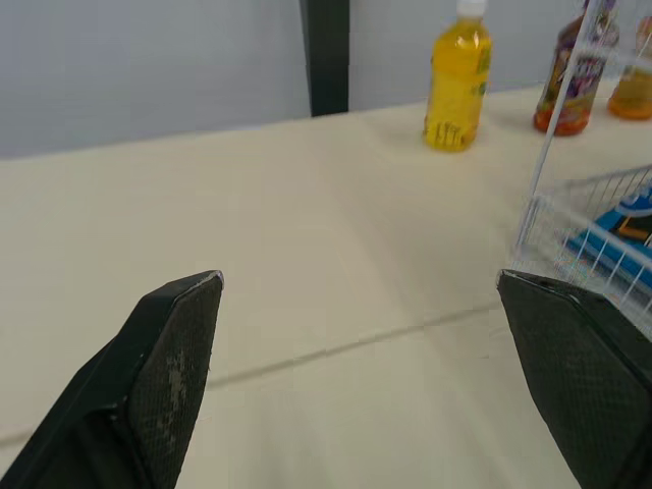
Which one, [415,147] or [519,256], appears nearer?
[519,256]

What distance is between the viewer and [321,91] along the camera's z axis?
0.675 meters

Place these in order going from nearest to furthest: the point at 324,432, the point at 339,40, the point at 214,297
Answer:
1. the point at 214,297
2. the point at 324,432
3. the point at 339,40

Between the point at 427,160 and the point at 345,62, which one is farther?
the point at 345,62

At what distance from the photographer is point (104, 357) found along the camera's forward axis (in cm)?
6.3

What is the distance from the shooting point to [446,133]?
18.15 inches

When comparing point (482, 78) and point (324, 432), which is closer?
point (324, 432)

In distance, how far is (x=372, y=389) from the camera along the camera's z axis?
0.245 metres

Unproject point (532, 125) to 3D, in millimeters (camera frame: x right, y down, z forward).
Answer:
(273, -159, 529)

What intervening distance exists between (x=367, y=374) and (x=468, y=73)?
331 millimetres

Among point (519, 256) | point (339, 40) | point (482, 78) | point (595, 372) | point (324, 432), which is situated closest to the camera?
point (595, 372)

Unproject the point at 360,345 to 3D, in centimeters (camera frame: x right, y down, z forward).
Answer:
(2.2, 6.7, 26.7)

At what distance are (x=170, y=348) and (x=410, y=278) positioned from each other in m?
0.257

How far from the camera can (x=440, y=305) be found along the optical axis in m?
0.289

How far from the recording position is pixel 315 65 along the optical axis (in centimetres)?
64.7

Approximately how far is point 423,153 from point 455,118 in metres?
0.054

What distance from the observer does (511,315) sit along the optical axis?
0.316 ft

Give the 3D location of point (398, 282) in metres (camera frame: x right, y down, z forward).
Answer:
(0.055, 0.029, 0.306)

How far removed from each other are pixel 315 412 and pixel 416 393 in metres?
0.062

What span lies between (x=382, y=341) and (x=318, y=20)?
1.738ft

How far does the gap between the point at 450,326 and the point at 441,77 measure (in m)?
0.286

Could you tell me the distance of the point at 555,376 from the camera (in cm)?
7.8

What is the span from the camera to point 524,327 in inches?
3.55
